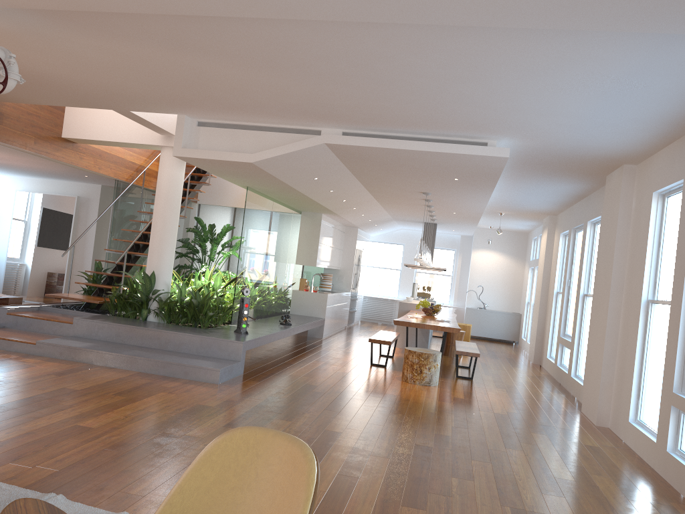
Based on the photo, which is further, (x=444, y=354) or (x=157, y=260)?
(x=444, y=354)

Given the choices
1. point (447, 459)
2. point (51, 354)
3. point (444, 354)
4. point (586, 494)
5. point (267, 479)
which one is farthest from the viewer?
point (444, 354)

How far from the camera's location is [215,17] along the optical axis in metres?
3.57

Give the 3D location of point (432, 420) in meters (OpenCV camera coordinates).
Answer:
(0.83, 1.51, 5.47)

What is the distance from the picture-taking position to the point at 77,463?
11.2ft

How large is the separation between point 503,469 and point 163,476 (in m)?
2.36

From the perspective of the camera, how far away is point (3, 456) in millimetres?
3387

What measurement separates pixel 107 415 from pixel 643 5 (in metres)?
4.27

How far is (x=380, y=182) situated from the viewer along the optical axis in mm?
8061

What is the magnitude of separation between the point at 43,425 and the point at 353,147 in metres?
3.68

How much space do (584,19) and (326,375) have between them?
5.19m

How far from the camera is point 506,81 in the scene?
4088mm

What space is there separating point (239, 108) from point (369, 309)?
1062cm

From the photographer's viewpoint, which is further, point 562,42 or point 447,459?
point 447,459

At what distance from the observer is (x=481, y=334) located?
14.3 m

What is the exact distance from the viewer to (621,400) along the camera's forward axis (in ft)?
18.9

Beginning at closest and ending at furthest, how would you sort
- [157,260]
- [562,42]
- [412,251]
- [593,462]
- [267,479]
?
[267,479] < [562,42] < [593,462] < [157,260] < [412,251]

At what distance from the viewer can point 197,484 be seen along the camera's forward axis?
6.19 feet

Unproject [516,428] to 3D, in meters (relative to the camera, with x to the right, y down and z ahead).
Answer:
(1.62, 1.60, 5.54)

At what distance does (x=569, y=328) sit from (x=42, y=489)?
7.68 m

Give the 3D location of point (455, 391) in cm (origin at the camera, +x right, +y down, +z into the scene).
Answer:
(135, 160, 710)

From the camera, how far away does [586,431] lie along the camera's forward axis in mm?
5779

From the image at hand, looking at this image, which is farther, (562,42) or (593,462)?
(593,462)
